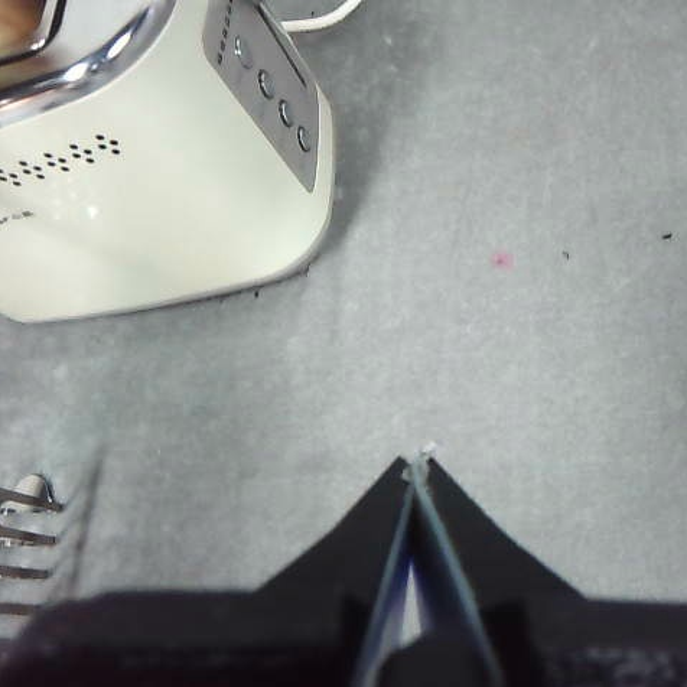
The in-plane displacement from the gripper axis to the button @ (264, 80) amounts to 8.1cm to the left and 7.8cm up.
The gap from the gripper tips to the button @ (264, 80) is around 26.8cm.
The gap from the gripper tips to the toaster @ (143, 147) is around 22.5cm.
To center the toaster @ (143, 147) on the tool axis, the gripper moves 12.3cm to the left and 4.9cm up.
